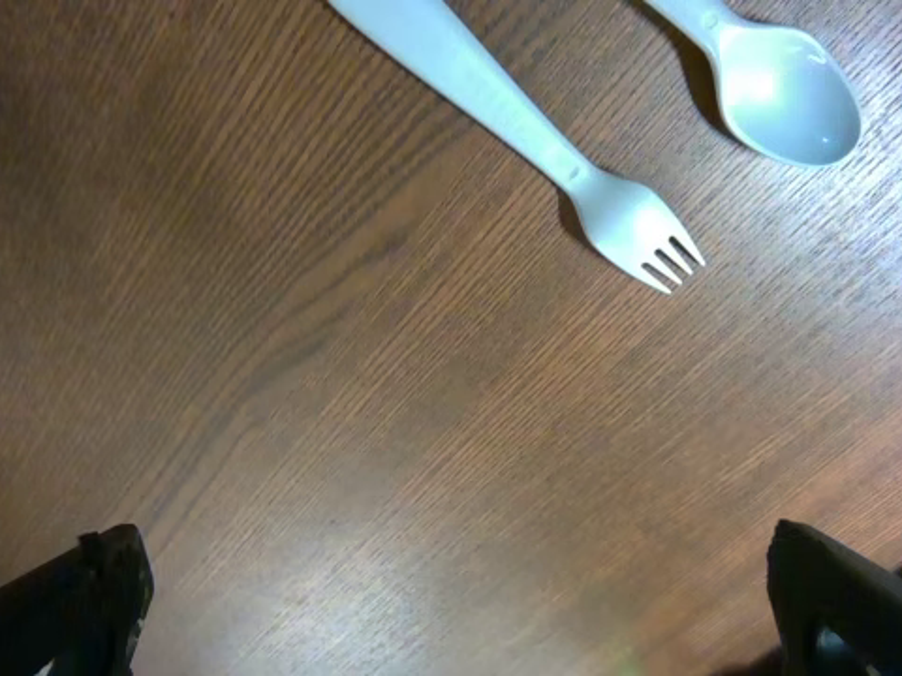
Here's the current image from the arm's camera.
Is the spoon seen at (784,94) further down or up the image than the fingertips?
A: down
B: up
B: up

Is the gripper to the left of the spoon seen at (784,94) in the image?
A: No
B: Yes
B: Yes

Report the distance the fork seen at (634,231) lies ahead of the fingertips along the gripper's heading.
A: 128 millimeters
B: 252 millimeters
A: 128 millimeters

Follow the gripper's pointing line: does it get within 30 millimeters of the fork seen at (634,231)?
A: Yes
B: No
B: No

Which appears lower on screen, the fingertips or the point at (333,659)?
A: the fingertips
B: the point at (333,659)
B: the point at (333,659)

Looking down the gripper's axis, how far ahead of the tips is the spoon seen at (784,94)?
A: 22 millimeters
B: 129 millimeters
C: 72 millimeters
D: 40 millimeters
B: 129 millimeters

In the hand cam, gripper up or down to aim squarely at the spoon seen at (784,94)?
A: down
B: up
B: up

